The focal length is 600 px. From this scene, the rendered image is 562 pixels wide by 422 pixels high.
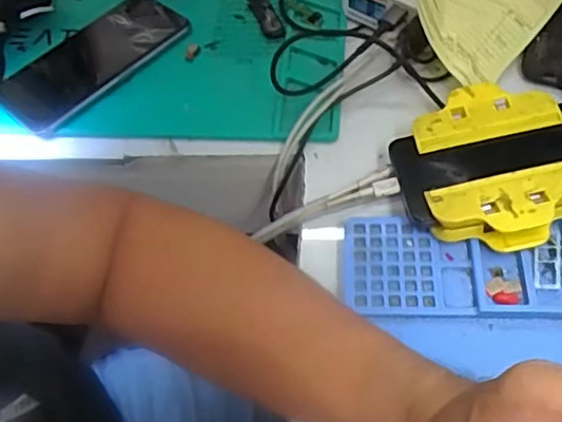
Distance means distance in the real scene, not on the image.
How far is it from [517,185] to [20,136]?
37.5 centimetres

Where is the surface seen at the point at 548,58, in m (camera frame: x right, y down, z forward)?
(0.208, -0.118, 0.460)

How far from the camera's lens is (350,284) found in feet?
1.237

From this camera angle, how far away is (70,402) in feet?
1.564

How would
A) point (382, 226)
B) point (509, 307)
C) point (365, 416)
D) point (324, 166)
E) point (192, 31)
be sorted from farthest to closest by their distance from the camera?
point (192, 31), point (324, 166), point (382, 226), point (509, 307), point (365, 416)

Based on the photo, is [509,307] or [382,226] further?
[382,226]

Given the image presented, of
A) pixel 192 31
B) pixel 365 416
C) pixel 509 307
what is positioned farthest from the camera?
pixel 192 31

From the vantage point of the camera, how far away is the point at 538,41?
1.520 feet

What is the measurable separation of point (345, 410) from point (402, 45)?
0.303 meters

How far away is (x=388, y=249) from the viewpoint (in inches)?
15.21

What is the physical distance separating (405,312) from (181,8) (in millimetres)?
352

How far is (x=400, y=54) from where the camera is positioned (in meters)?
0.469

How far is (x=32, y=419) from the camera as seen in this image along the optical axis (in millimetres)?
455

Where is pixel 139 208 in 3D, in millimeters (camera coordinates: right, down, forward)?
(-86, -1, 369)

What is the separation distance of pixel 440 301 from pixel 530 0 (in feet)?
0.862

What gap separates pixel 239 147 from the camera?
0.458 meters

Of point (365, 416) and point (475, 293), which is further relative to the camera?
point (475, 293)

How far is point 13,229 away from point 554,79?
38.8 cm

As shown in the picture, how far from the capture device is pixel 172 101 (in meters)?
0.497

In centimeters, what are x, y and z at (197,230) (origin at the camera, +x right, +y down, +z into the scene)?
(-5.0, 1.2, 36.2)

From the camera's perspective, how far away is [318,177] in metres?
0.439

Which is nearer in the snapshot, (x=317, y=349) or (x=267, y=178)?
(x=317, y=349)

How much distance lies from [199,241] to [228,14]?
26.9 cm
